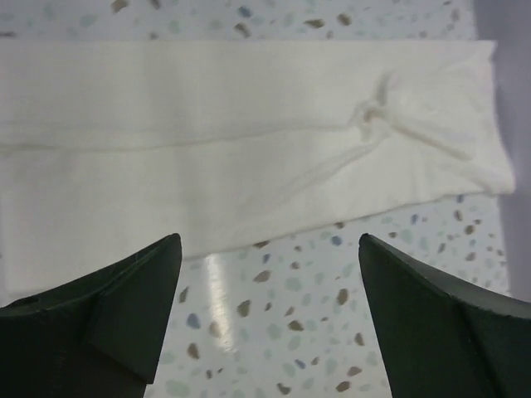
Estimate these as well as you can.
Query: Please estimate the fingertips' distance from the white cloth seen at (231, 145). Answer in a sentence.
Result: The gap between the jaw tips and the white cloth seen at (231, 145) is about 24.0 cm.
